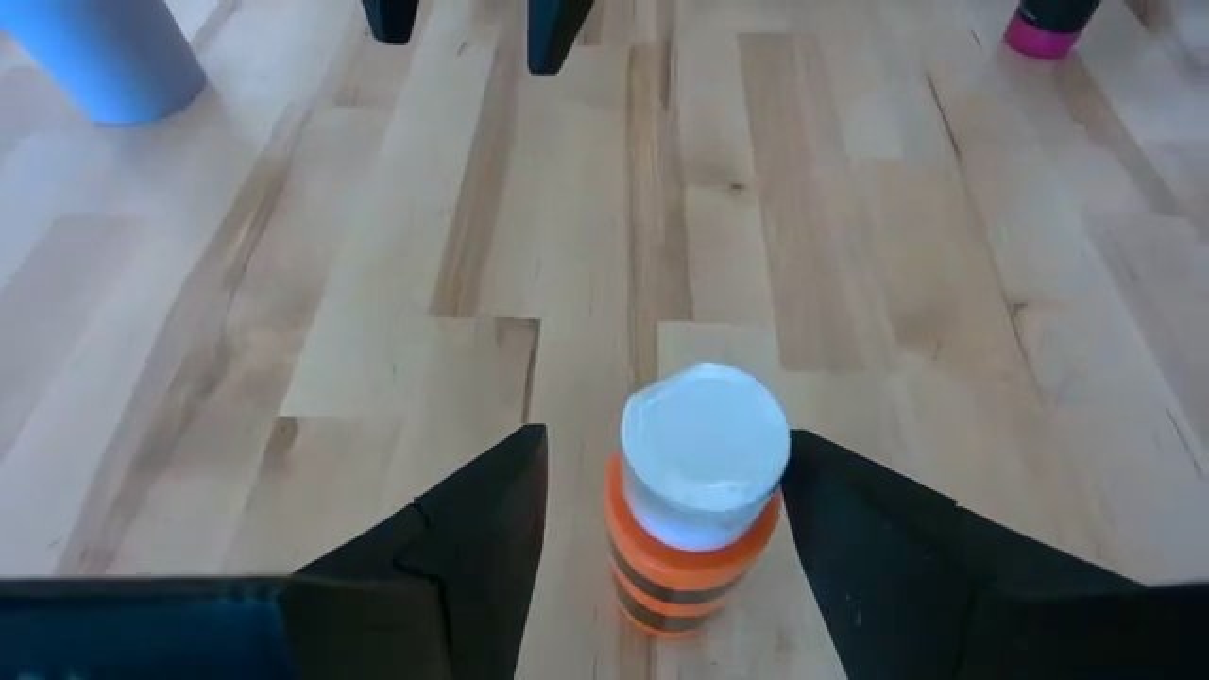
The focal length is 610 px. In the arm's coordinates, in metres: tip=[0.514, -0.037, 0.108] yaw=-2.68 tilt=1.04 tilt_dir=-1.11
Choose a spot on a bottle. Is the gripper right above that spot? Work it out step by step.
Bottle: at (1039, 36)
Spot straight below the gripper: (666, 452)
Error right in the picture ≈ 0.211 m
Error up in the picture ≈ 0.267 m
Picture right, in the arm's axes = (cos(yaw), sin(yaw)) = (cos(-2.68), sin(-2.68)) = (-0.895, -0.445)
Picture up, in the arm's axes = (-sin(yaw), cos(yaw)) = (0.445, -0.895)
Move = error right × picture right + error up × picture up = 0.211 × (-0.895, -0.445) + 0.267 × (0.445, -0.895) = (-0.070, -0.333) m
Goal = tip + move = (0.514, -0.037) + (-0.070, -0.333) = (0.444, -0.370) m
Distance to move = √((-0.070)² + (-0.333)²) = 0.340 m
Lined up (within 0.02 m)? 0.340 ≥ 0.02, so no
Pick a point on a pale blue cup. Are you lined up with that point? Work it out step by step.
Pale blue cup: at (110, 48)
Spot straight below the gripper: (666, 452)
Error right in the picture ≈ -0.237 m
Error up in the picture ≈ 0.223 m
Picture right, in the arm's axes = (cos(yaw), sin(yaw)) = (cos(-2.68), sin(-2.68)) = (-0.895, -0.445)
Picture up, in the arm's axes = (-sin(yaw), cos(yaw)) = (0.445, -0.895)
Move = error right × picture right + error up × picture up = -0.237 × (-0.895, -0.445) + 0.223 × (0.445, -0.895) = (0.311, -0.094) m
Goal = tip + move = (0.514, -0.037) + (0.311, -0.094) = (0.825, -0.131) m
Distance to move = √(0.311² + (-0.094)²) = 0.325 m
Lined up (within 0.02 m)? 0.325 ≥ 0.02, so no
